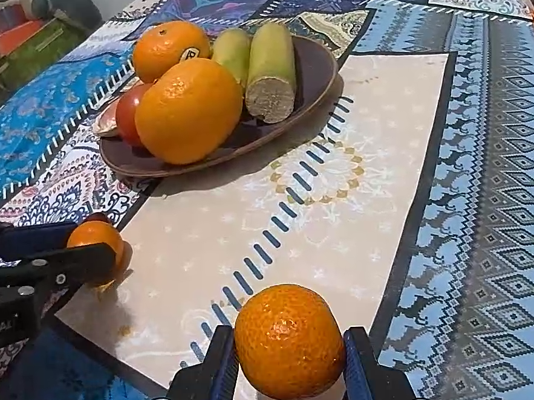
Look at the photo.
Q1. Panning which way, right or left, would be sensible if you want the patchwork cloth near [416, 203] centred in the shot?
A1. right

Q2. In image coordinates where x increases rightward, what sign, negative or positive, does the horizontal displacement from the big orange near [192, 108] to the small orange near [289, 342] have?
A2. positive

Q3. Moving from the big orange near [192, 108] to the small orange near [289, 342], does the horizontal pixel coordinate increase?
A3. yes

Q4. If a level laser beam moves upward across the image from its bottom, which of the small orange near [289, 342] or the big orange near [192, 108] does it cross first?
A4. the small orange

